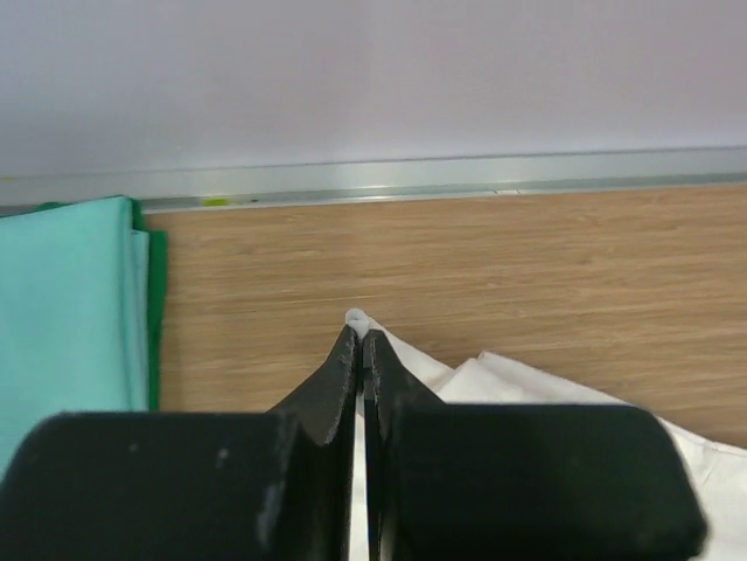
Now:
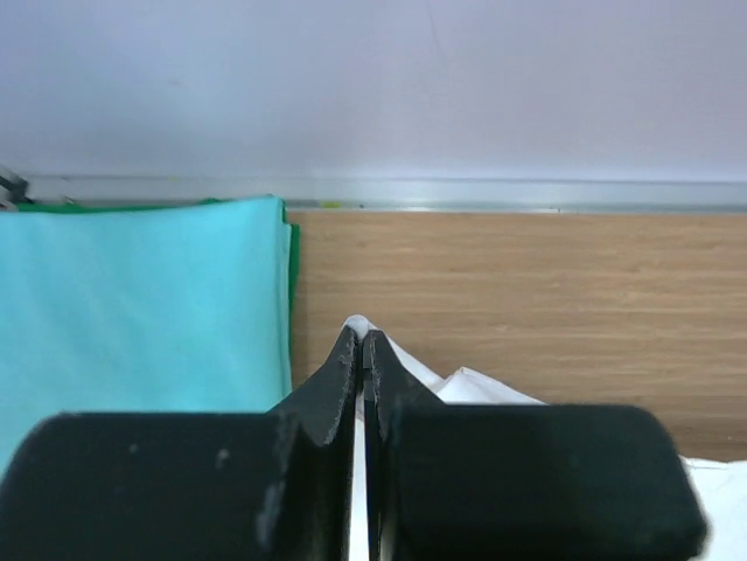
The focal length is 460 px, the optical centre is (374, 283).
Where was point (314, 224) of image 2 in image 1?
[187, 228]
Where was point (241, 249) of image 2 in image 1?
[73, 269]
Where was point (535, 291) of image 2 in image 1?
[466, 297]
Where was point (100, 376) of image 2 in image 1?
out of view
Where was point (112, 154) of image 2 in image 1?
out of view
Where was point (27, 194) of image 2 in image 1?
out of view
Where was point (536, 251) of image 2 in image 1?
[466, 247]
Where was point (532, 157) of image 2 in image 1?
[456, 129]
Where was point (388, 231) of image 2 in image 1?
[281, 232]
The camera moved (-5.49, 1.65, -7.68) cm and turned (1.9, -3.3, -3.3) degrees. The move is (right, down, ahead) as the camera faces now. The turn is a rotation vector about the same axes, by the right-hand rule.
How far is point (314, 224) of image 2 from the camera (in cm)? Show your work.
Same point in image 1: (187, 228)
Lens distortion: small
Without the rotation = (187, 228) rotated by (-1.9, 3.3, 3.3) degrees = (221, 235)
Parallax in x = 221 − 314 = -93 px
Pixels from centre = 221 − 374 = -153 px
Depth = (focal length × move right − pixels from centre × move ahead) / parallax = (460 × (-5.49) − (-153) × (-7.68)) / (-93) = (-2525.4 − 1175.04) / (-93) = -3700.44 / (-93) = 39.8 cm
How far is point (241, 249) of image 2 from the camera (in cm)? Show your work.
Same point in image 1: (73, 269)
Lens distortion: small
Without the rotation = (73, 269) rotated by (-1.9, 3.3, 3.3) degrees = (111, 269)
Parallax in x = 111 − 241 = -130 px
Pixels from centre = 111 − 374 = -263 px
Depth = (focal length × move right − pixels from centre × move ahead) / parallax = (460 × (-5.49) − (-263) × (-7.68)) / (-130) = (-2525.4 − 2019.84) / (-130) = -4545.24 / (-130) = 35.0 cm
